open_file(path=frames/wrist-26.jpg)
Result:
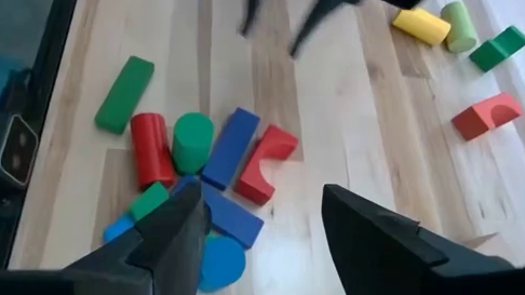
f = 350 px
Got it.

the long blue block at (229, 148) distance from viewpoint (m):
0.31
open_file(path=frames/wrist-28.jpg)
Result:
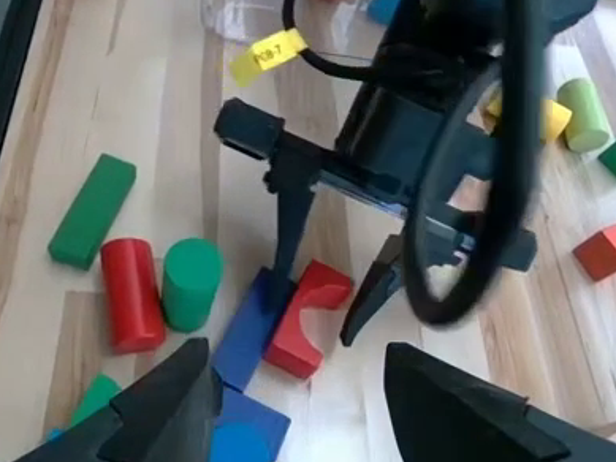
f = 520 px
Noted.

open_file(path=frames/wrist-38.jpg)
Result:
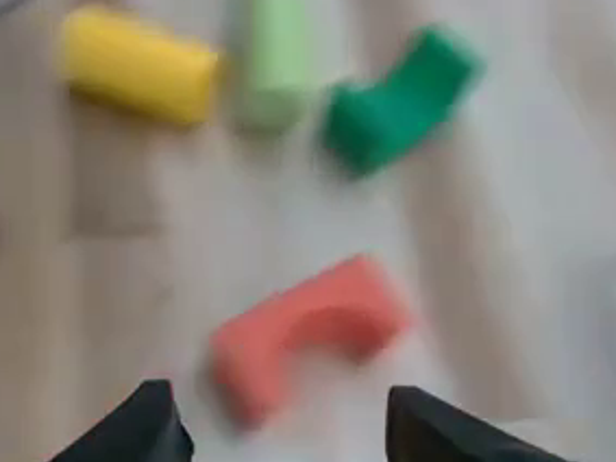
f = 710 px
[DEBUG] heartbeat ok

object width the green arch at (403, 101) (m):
0.03
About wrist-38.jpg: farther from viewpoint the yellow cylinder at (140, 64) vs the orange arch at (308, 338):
yellow cylinder
